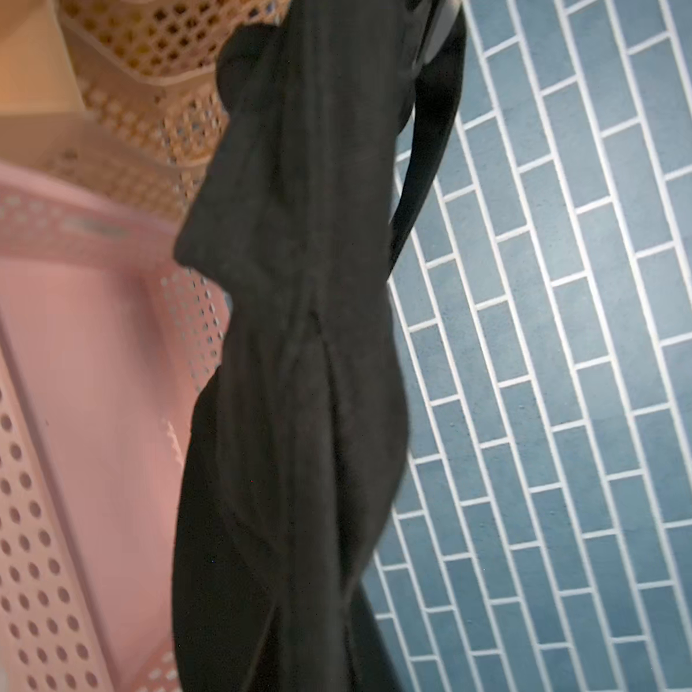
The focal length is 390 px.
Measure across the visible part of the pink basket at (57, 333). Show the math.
Physical size ≈ 36.2 cm
Opposite edges: (8, 165), (168, 651)
Size in the image = √((168 - 8)² + (651 - 165)²) = 512 px
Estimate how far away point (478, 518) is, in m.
0.497
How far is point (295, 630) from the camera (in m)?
0.061
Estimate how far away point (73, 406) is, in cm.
31.8
